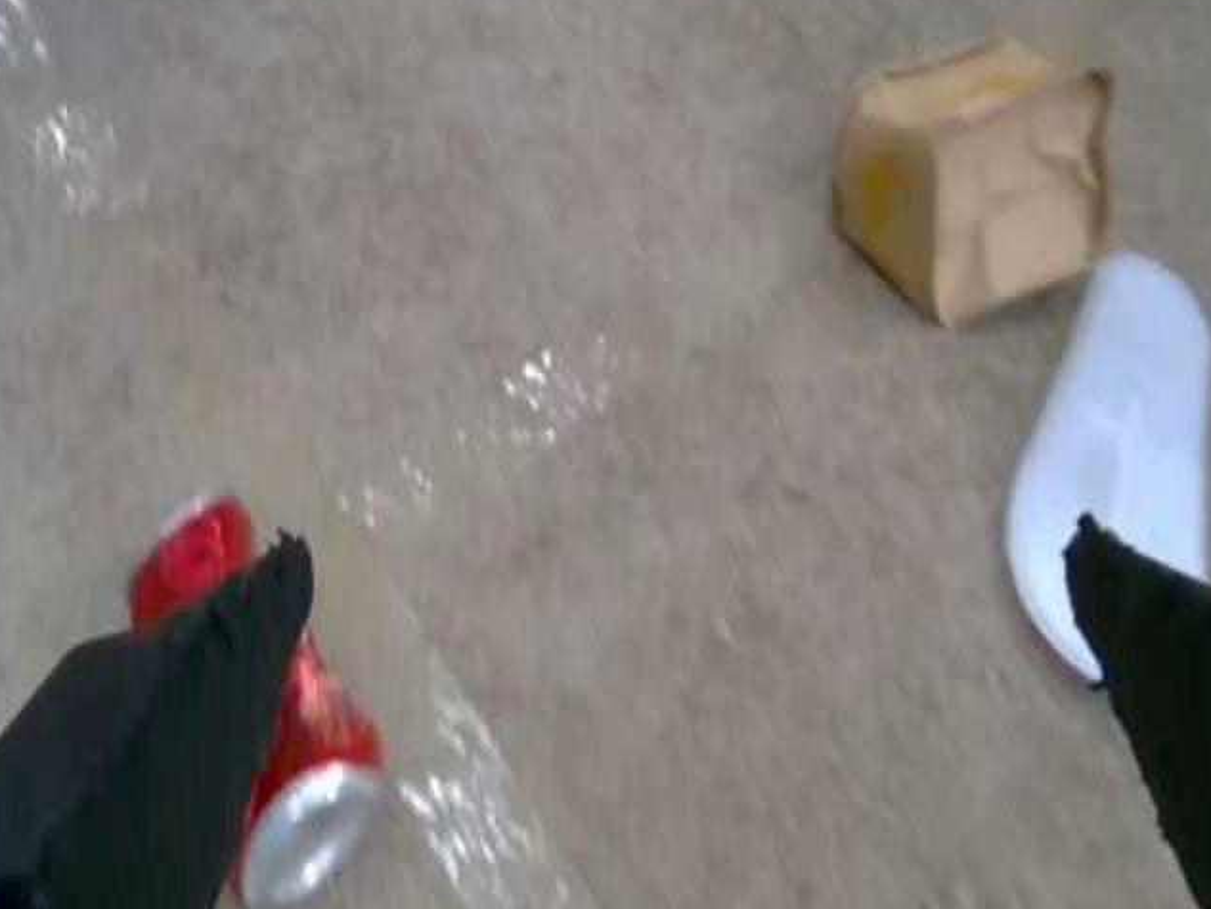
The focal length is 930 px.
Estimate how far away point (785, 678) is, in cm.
42.5
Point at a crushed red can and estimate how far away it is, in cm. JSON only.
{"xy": [324, 724], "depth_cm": 32.7}
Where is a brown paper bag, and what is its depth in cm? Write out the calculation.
Location: (978, 173)
Endpoints: (831, 183), (1106, 183)
Size in pixels = 1106 - 831 = 275 px
True size: about 16.8 cm
Depth = focal length * true size / size in pixels = 930 * 16.8 / 275 = 56.8 cm
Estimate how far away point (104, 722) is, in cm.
8.4
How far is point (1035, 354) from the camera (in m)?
0.552
